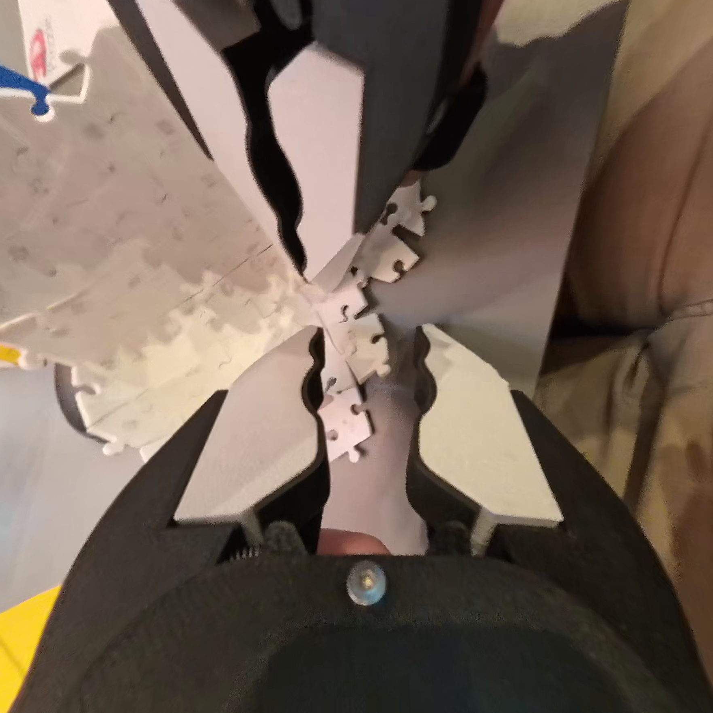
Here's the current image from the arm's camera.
**Does the colourful box at <49, 47> fall at a range of less than 57 cm from the camera? True or false?**
true

**How far do you reckon point <106, 294> is from the colourful box at <49, 47>? Use centimetres.**
Somewhere around 25.6 cm.

**Estimate the distance from the camera to point <106, 294>. Use centimetres.**
Around 13.5 cm.

**Next, the distance between point <241, 217> and point <384, 320>. Use centimetres.**
Just about 8.1 cm.

**How far does the camera sit from point <35, 478>? Use centimetres.**
The depth is 29.9 cm.

**Would point <246, 110> be farther from the viewpoint than point <50, 406>? True or false?**
false

**what is distance of point <241, 217> to the camera
Use centimetres.**
It's about 15.2 cm away.

**depth from camera for point <79, 223>
Use centimetres.**
12.2 cm or so.

